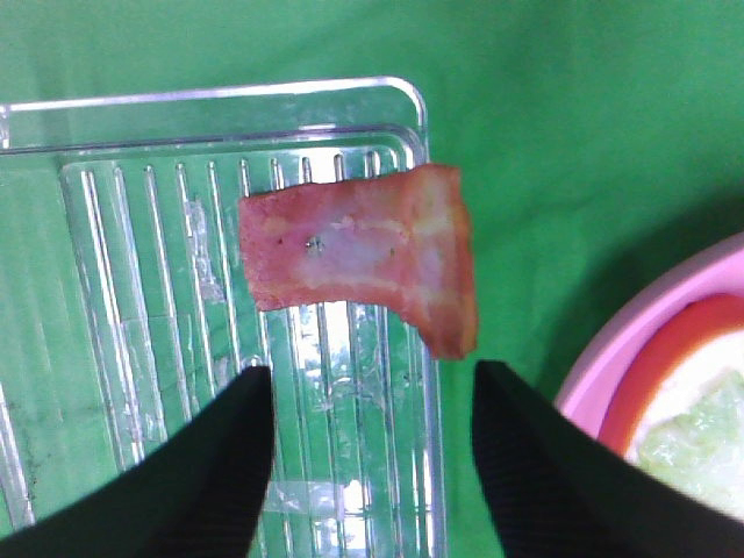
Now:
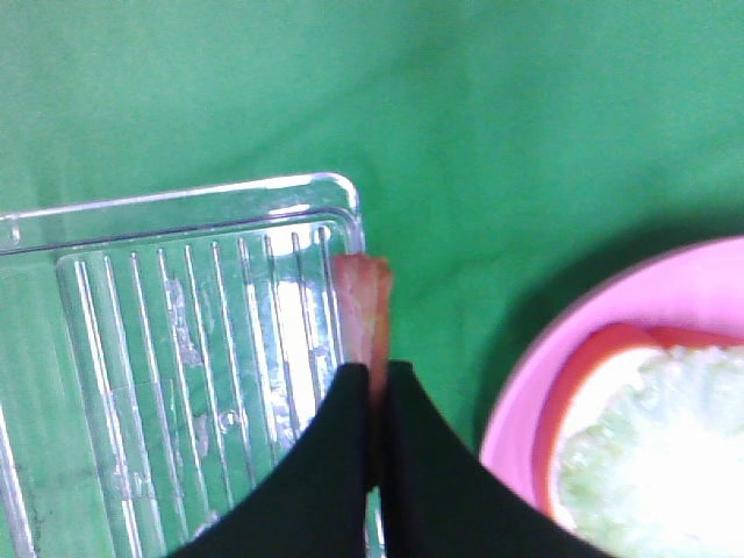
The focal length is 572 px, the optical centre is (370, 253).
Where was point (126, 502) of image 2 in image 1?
[135, 444]
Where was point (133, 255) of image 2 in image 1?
[148, 169]
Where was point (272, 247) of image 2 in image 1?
[311, 171]
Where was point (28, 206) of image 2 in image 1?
[27, 98]
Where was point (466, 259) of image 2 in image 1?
[546, 203]
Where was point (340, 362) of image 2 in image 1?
[382, 313]
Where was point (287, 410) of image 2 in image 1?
[319, 362]
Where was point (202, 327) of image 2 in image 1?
[226, 259]
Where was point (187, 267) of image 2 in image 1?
[211, 189]
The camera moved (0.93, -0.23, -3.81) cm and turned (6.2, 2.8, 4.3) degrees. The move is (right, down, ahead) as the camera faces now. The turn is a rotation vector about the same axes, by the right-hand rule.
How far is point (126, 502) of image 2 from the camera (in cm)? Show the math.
In image 1: (135, 444)
Lens distortion: small
With the camera's turn undone = (135, 444) rotated by (-6.2, -2.8, -4.3) degrees = (108, 540)
Disparity in y = 540 - 502 = 38 px
Pixels from centre = 540 - 253 = 287 px
Depth = (focal length × move down - pixels from centre × move ahead) / disparity = (572 × (-0.23) - 287 × (-3.81)) / 38 = (-131.56 - (-1093.47)) / 38 = 961.91 / 38 = 25.3 cm
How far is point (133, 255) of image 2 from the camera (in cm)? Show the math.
In image 1: (148, 169)
Lens distortion: small
With the camera's turn undone = (148, 169) rotated by (-6.2, -2.8, -4.3) degrees = (114, 248)
Disparity in x = 114 - 133 = -19 px
Pixels from centre = 114 - 370 = -256 px
Depth = (focal length × move right - pixels from centre × move ahead) / disparity = (572 × 0.93 - (-256) × (-3.81)) / (-19) = (531.96 - 975.36) / (-19) = -443.4 / (-19) = 23.3 cm
